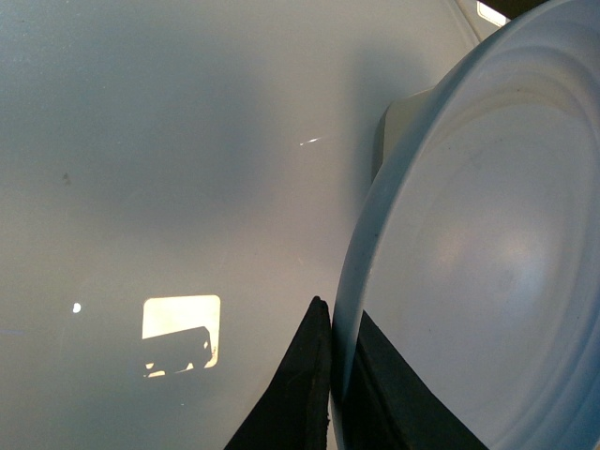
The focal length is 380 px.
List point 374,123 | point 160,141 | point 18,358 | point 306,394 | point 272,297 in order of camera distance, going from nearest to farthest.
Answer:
point 306,394
point 18,358
point 160,141
point 272,297
point 374,123

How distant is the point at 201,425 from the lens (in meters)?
0.359

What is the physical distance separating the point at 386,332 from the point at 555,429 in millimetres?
134

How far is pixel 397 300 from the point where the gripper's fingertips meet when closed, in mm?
31

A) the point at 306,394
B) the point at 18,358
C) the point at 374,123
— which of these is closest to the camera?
the point at 306,394

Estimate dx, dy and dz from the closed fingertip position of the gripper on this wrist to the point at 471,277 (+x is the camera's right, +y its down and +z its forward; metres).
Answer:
(0.056, -0.003, 0.040)

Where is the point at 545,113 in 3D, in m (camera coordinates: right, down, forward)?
(0.096, -0.046, 0.145)

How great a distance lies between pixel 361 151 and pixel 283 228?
5.79 inches

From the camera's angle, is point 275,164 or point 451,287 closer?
point 451,287

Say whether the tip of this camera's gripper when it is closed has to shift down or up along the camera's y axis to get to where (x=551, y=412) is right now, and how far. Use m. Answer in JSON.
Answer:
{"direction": "down", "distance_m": 0.070}

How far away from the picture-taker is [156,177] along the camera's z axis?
34.3 cm

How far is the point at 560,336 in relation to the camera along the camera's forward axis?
0.606ft

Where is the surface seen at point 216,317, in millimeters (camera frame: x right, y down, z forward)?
(-82, 86, 369)

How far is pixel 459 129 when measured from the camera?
0.124 meters

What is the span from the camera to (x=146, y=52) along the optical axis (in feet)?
1.115

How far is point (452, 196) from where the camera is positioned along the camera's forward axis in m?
0.130

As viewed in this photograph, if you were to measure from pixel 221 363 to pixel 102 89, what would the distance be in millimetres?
275

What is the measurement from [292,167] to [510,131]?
294 mm

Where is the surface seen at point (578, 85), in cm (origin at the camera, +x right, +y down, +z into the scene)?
(10.8, -5.6, 14.4)

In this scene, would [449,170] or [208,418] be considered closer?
[449,170]

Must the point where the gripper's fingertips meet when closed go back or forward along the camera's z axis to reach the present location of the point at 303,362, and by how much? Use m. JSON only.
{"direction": "back", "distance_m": 0.028}

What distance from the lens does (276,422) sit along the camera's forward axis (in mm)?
61

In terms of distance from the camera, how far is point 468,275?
141 mm

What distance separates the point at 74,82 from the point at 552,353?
1.261 ft

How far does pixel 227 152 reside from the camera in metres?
0.380

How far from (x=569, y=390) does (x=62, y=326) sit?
34.8cm

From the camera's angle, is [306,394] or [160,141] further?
[160,141]
